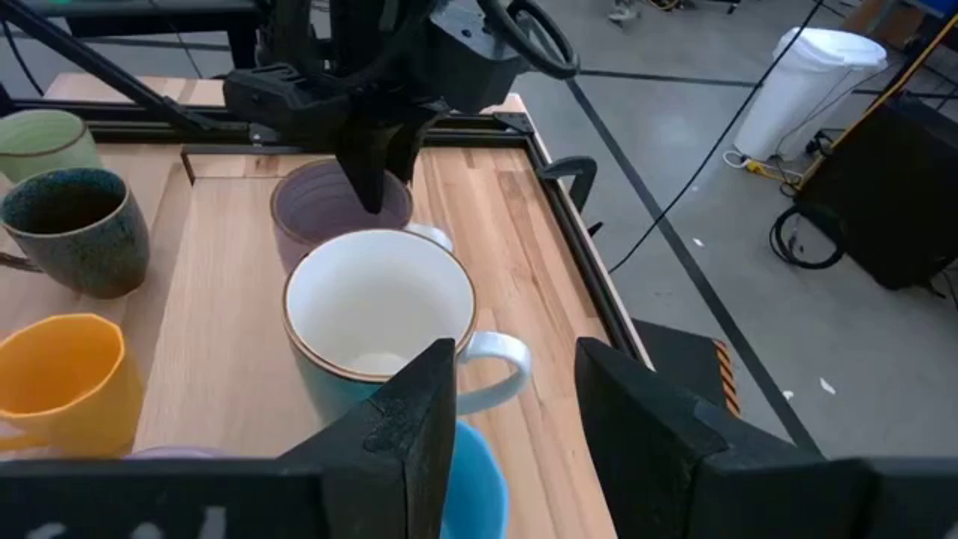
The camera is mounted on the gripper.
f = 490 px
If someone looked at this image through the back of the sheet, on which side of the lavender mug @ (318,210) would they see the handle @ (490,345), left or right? left
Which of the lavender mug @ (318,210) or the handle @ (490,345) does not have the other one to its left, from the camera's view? the lavender mug
